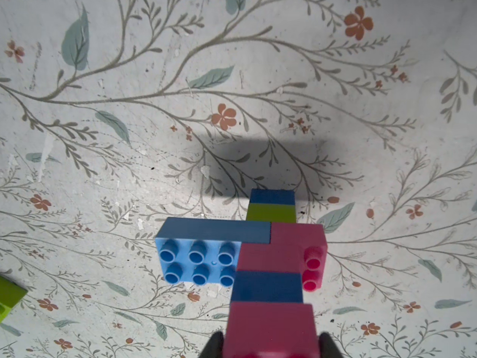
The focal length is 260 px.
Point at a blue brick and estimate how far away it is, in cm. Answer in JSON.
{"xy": [258, 287], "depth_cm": 11.3}
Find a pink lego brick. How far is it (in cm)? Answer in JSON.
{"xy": [270, 342], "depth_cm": 8.3}
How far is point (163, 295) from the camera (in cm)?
24.7
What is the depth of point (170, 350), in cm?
29.1
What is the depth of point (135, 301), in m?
0.253
